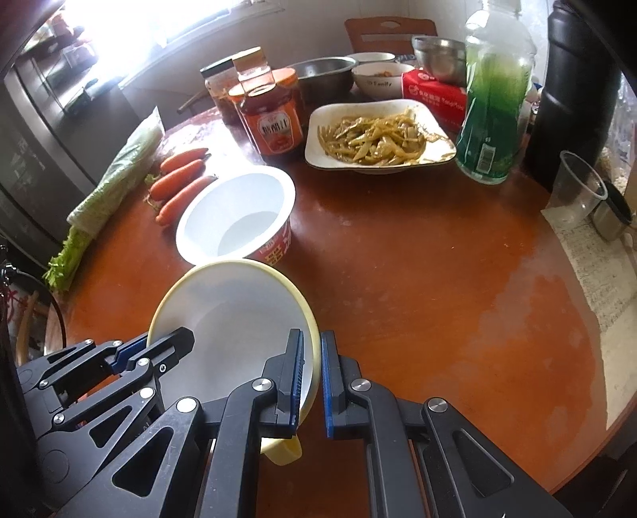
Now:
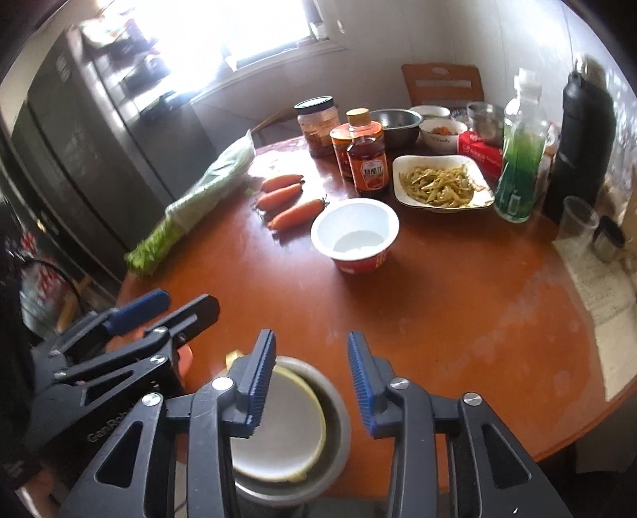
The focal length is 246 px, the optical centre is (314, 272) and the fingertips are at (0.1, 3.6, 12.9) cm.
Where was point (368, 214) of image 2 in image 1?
[259, 187]
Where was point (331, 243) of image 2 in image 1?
[215, 236]
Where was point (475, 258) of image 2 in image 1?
[432, 236]
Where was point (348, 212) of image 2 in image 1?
[234, 189]
